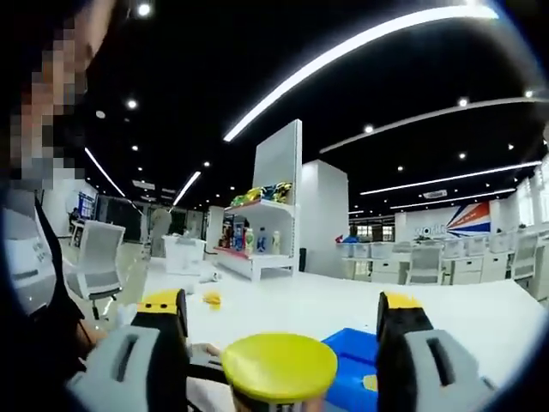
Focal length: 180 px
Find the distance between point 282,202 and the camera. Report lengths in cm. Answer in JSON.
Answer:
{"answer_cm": 138.1}
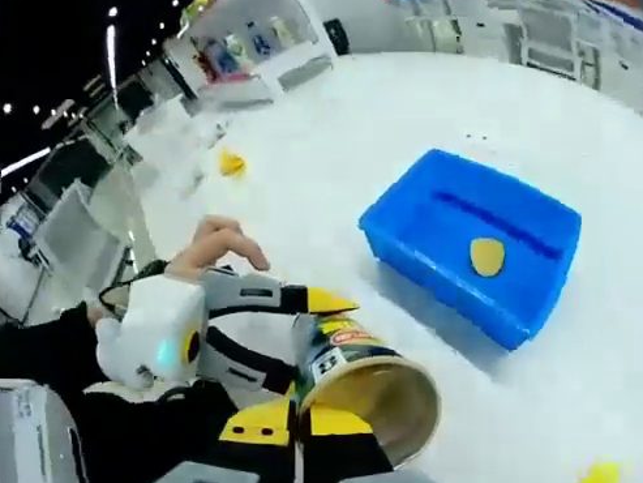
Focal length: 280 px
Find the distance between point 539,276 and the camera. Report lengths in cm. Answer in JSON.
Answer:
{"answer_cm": 26.0}
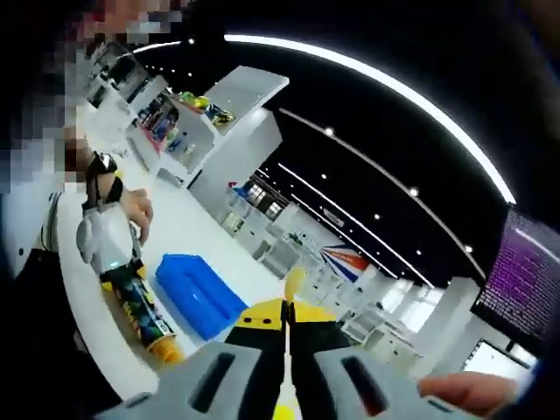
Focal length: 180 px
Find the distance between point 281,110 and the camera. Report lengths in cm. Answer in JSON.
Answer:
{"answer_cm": 321.5}
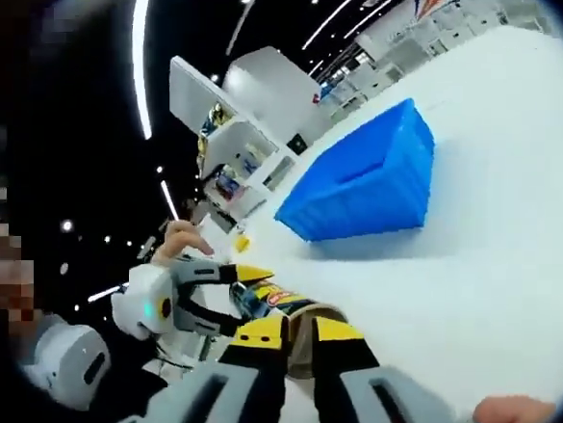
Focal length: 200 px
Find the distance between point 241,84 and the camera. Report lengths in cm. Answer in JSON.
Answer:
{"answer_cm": 274.0}
